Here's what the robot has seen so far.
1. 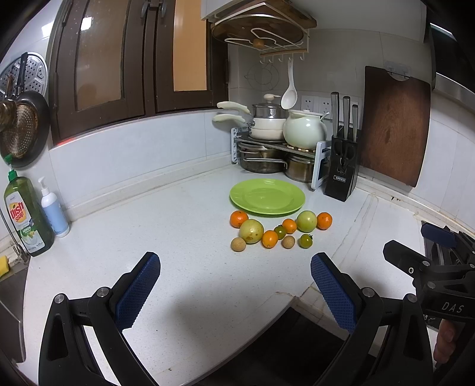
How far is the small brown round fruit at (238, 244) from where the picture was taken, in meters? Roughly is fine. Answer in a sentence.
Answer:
Its depth is about 0.35 m.
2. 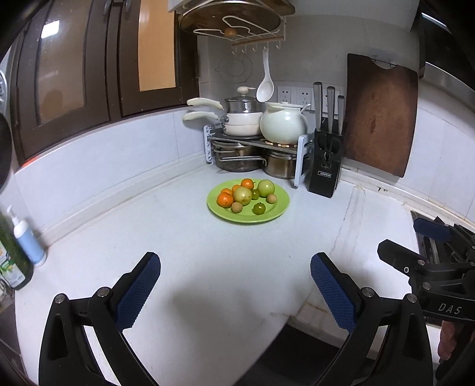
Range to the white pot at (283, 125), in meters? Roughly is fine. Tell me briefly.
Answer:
About 0.49 m.
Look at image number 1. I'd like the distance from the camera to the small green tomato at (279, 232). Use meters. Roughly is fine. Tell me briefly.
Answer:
0.37 m from the camera.
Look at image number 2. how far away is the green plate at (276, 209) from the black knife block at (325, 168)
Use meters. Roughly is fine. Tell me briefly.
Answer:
roughly 0.21 m
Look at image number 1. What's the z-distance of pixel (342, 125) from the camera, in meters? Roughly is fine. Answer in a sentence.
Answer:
I'd say 0.44 m.
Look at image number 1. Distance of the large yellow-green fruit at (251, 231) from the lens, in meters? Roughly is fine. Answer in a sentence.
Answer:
The large yellow-green fruit at (251, 231) sits about 0.35 m away.
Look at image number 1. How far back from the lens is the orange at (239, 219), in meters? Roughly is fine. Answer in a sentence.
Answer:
It's about 0.41 m away.
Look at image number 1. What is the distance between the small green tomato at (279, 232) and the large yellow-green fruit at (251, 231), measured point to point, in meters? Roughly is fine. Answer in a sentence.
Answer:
I get 0.07 m.
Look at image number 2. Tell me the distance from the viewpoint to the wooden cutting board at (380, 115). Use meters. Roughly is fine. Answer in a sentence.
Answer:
It's 0.41 m away.
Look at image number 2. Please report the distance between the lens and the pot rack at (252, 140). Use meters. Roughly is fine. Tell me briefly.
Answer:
Roughly 0.61 m from the viewpoint.
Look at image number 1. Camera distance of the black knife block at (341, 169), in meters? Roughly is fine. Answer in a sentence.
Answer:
That's 0.50 m.
